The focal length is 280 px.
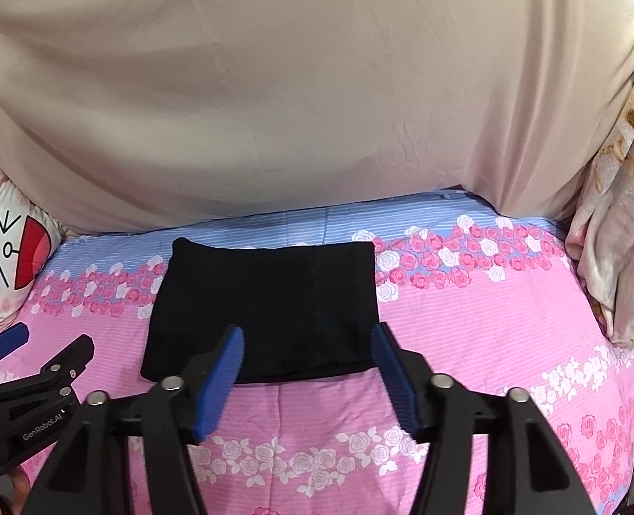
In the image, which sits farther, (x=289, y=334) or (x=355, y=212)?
(x=355, y=212)

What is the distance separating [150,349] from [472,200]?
1.975ft

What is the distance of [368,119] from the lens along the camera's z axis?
0.29 metres

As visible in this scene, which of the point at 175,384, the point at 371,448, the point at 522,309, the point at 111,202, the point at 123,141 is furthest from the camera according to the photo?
the point at 111,202

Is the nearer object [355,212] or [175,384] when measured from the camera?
[175,384]

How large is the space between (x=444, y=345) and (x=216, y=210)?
40.3 centimetres

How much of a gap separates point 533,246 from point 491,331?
217 mm

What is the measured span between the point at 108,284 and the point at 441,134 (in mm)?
633

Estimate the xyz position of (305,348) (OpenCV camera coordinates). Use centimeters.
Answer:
(-1.2, 10.0, 29.3)

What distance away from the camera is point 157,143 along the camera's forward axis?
28.6cm

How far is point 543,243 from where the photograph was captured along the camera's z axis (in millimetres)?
398

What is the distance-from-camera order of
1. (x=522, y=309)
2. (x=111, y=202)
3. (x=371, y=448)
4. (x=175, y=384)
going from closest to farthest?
(x=175, y=384), (x=371, y=448), (x=522, y=309), (x=111, y=202)

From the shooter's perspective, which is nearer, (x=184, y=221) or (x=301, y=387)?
(x=301, y=387)

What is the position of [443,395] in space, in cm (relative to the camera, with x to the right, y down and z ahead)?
(4.0, 4.3, 7.2)

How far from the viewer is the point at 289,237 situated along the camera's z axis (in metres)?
0.47

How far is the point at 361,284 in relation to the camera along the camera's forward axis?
328 mm

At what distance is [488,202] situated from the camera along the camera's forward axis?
0.45 meters

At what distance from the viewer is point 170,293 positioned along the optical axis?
352mm

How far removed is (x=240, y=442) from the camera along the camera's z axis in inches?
10.09

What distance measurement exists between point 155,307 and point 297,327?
0.681ft

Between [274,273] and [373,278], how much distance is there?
12.7 centimetres

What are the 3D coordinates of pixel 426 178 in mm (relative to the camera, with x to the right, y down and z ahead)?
(173, -124, 399)

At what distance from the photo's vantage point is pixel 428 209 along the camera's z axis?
0.47m
